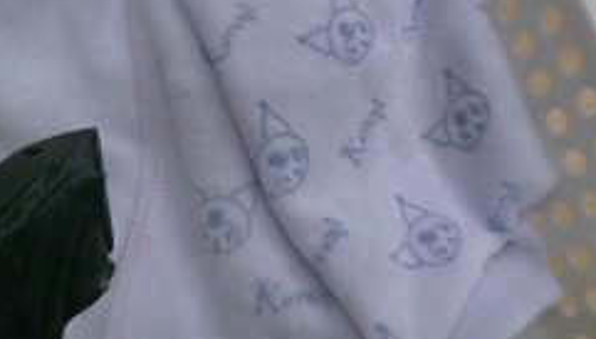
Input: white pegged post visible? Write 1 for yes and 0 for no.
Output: 0
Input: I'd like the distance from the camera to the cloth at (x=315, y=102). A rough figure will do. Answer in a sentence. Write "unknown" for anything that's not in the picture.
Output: The camera's distance to the cloth at (x=315, y=102) comes out to 0.18 metres.
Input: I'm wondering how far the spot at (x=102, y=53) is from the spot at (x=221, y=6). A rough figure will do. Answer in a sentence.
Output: The spot at (x=221, y=6) and the spot at (x=102, y=53) sit about 0.05 metres from each other.
